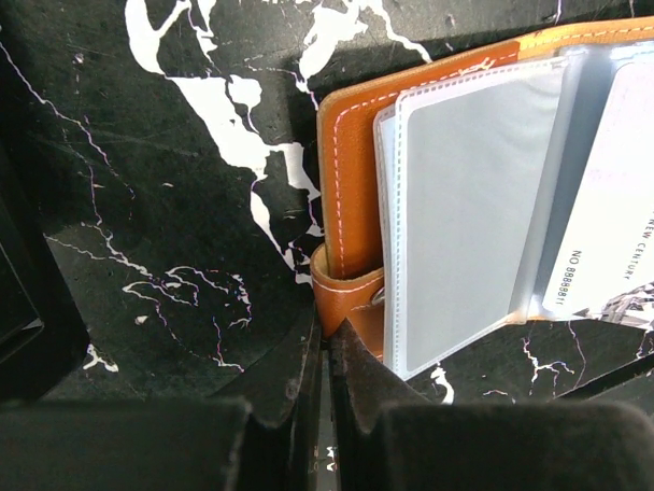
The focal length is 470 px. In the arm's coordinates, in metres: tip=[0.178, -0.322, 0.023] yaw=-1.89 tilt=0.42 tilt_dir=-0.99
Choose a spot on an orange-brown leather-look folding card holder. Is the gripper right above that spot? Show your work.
Orange-brown leather-look folding card holder: at (347, 274)
Where the gripper would land: (319, 306)
Offset right in the picture ≈ 0.002 m
Offset up in the picture ≈ 0.026 m
Picture right, in the arm's axes = (cos(yaw), sin(yaw)) = (cos(-1.89), sin(-1.89)) = (-0.314, -0.949)
Picture up, in the arm's axes = (-sin(yaw), cos(yaw)) = (0.949, -0.314)
Move = offset right * picture right + offset up * picture up = 0.002 * (-0.314, -0.949) + 0.026 * (0.949, -0.314) = (0.024, -0.010) m
New position = tip + move = (0.178, -0.322) + (0.024, -0.010) = (0.202, -0.332) m
Distance to move = sqrt(0.024^2 + (-0.010)^2) = 0.026 m
Lined up (within 0.02 m)? 0.026 >= 0.02, so no
